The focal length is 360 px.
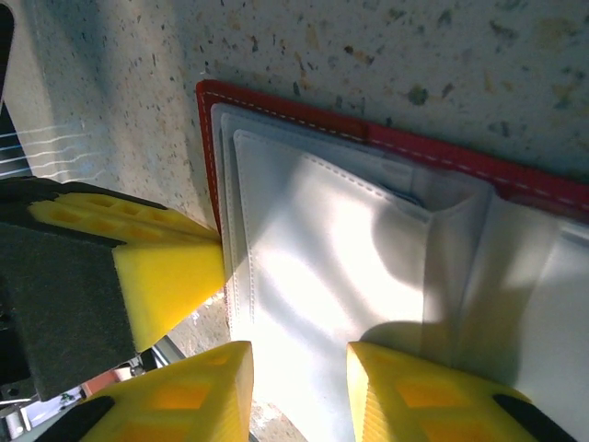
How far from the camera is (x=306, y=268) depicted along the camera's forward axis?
0.311ft

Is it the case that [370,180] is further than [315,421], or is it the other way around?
[315,421]

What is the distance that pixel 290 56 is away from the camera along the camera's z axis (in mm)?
82

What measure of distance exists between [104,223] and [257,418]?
128 mm

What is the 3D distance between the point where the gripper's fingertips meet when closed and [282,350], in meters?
0.029

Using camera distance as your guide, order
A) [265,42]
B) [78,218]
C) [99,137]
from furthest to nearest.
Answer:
[99,137], [78,218], [265,42]

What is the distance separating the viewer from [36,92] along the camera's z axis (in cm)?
29.5

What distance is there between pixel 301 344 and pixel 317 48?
82 millimetres

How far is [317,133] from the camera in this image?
0.079 meters

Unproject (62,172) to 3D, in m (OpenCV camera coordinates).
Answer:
(-0.221, -0.049, 0.338)

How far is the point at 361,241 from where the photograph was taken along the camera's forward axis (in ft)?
0.254

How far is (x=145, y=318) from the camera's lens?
0.108 m

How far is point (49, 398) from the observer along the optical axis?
0.362ft

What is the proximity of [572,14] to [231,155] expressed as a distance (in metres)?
0.078

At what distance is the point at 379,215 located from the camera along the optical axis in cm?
7.1

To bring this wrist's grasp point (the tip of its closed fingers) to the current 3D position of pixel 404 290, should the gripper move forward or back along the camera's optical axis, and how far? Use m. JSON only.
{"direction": "back", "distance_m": 0.018}

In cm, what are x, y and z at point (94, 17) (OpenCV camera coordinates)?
(-8.7, -9.0, 15.4)

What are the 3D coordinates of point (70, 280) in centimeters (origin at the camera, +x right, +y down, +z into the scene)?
(-6.4, 1.6, 10.1)

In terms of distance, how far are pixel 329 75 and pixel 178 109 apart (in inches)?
2.87

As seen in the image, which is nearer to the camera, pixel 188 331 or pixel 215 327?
pixel 215 327

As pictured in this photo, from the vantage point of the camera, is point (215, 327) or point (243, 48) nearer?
point (243, 48)

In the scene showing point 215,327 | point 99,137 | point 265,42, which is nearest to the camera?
point 265,42

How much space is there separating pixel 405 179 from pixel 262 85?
4.7 centimetres

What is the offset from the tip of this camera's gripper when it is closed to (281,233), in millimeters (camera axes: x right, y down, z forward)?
(-5, -32, 4)

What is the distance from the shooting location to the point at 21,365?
0.116 meters

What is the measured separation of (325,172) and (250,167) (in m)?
0.026

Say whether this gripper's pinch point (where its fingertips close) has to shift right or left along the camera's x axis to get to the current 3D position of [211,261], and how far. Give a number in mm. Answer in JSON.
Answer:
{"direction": "left", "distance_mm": 30}
